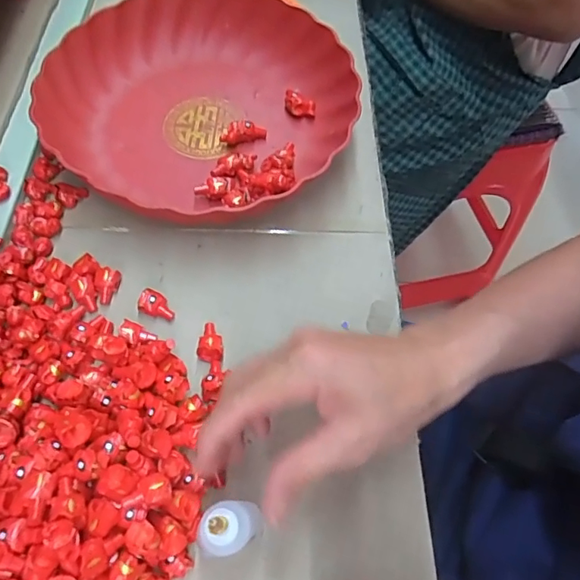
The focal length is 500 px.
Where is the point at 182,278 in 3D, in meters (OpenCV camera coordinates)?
(-0.078, -0.008, 0.361)

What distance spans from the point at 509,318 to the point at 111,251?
0.887 ft

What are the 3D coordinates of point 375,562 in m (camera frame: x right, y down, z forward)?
(0.048, 0.153, 0.285)

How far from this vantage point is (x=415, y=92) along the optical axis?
0.59m

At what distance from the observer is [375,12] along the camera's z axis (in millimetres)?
611

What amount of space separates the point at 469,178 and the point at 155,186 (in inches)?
21.33

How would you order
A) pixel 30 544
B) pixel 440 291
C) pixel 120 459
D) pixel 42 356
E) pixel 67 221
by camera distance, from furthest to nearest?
1. pixel 440 291
2. pixel 67 221
3. pixel 42 356
4. pixel 120 459
5. pixel 30 544

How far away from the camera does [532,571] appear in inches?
13.47

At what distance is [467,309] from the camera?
0.30 m

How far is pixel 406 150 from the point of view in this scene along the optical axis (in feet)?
2.15

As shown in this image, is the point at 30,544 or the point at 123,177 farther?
the point at 123,177

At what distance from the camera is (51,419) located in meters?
0.28

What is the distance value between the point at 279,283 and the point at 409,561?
190mm

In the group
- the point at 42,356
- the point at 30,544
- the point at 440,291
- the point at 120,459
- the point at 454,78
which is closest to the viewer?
the point at 30,544

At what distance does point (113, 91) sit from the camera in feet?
1.43

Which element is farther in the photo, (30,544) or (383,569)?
(383,569)

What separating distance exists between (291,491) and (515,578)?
0.714ft

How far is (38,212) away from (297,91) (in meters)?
0.24

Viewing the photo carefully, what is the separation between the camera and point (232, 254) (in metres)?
0.37

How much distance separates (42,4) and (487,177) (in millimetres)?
644

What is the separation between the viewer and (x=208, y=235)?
37.6 centimetres

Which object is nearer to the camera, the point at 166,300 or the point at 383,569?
the point at 383,569

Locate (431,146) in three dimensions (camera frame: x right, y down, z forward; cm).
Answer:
(18.2, -18.5, 65.5)
